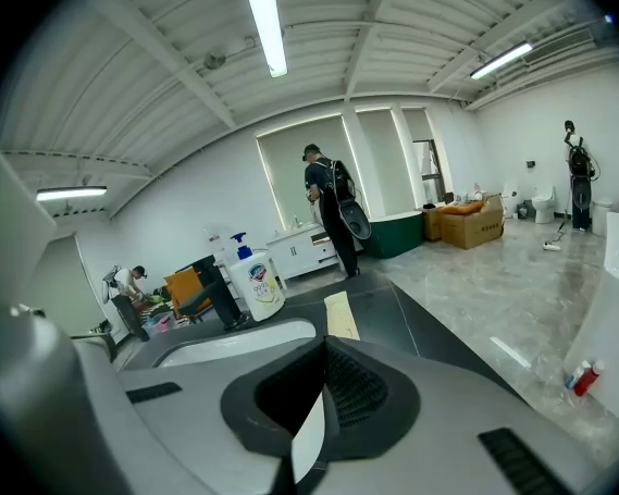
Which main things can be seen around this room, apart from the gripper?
people, pump bottle, boxes, toilet, white cabinet, ceiling lights
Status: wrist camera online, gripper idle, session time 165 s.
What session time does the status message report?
165 s
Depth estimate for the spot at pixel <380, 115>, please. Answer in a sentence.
From the look of it, the spot at pixel <380, 115> is 8.3 feet from the camera.
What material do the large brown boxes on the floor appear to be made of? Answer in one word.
cardboard
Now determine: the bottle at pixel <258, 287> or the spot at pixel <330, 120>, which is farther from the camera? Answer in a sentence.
Of the bottle at pixel <258, 287> and the spot at pixel <330, 120>, the more distant from the viewpoint is the spot at pixel <330, 120>.
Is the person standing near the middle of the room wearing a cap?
Yes, that person is wearing a dark cap.
